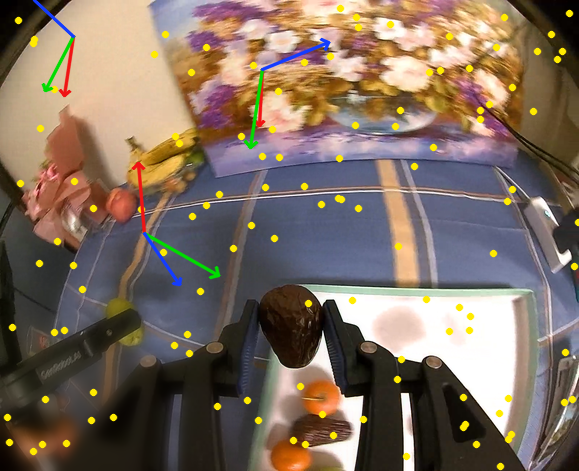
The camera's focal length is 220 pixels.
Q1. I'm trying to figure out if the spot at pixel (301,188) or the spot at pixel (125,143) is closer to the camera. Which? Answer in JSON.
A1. {"result": "spot at pixel (301,188)"}

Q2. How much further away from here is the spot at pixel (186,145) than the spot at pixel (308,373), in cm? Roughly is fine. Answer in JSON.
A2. {"result_cm": 16}

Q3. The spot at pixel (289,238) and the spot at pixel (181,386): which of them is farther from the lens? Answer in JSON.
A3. {"result": "spot at pixel (289,238)"}

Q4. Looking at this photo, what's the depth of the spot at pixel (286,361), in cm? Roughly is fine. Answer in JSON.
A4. {"result_cm": 10}

